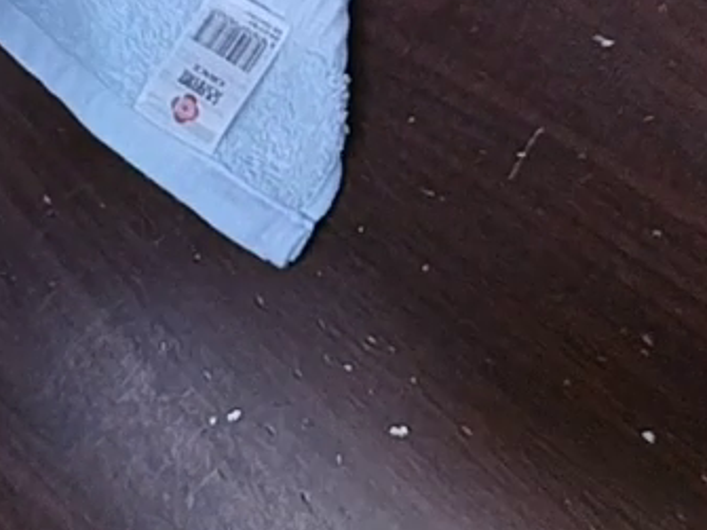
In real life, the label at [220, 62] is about 4.9 cm long.
